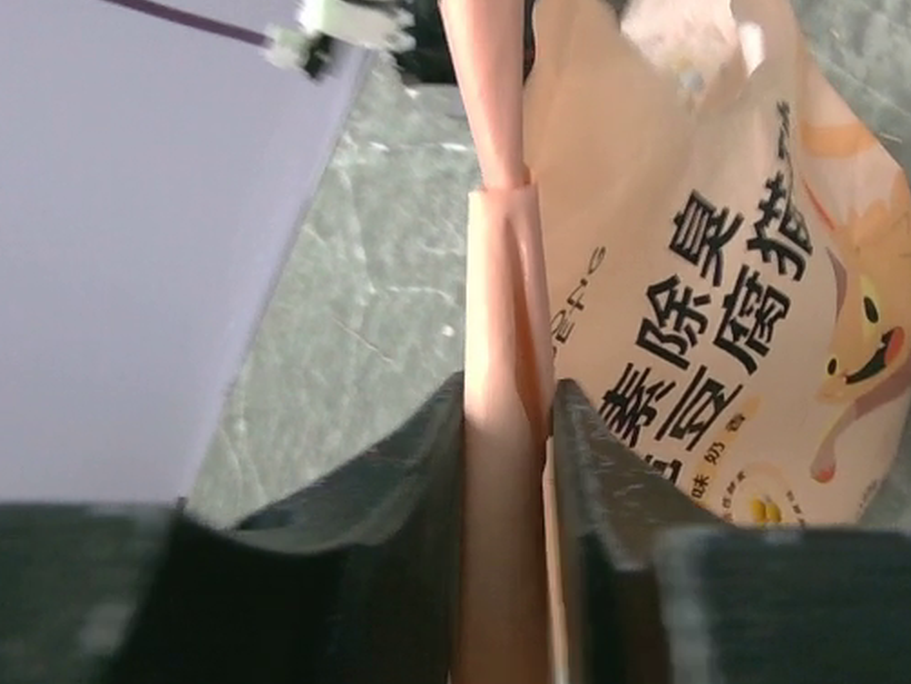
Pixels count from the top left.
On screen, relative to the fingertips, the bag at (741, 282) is higher.
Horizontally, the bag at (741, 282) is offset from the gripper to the right.
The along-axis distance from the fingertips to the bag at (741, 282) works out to 6 cm.
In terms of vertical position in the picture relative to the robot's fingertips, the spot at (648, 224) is further up.
